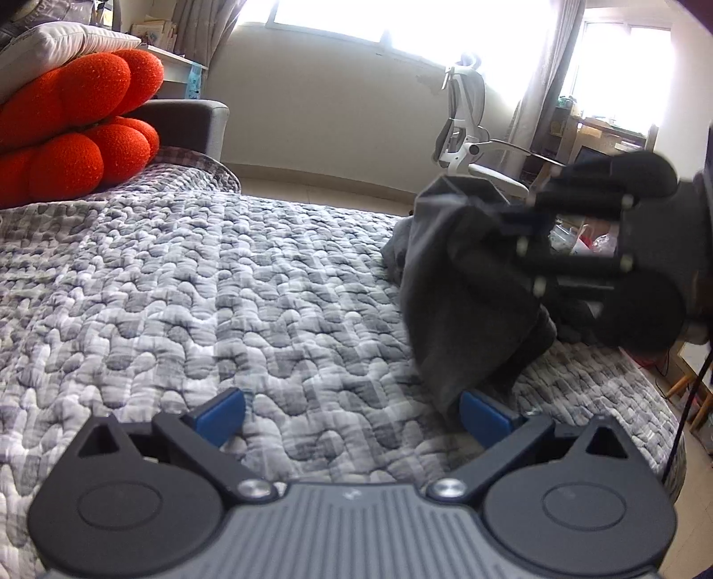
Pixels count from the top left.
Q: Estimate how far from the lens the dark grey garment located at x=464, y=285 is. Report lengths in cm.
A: 17.6 centimetres
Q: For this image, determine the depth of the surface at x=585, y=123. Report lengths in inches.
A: 69.3 inches
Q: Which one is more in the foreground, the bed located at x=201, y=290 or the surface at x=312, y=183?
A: the bed located at x=201, y=290
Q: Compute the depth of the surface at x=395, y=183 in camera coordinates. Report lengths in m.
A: 2.235 metres
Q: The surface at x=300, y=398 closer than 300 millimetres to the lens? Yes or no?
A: yes
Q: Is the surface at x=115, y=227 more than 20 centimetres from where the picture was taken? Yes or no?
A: yes
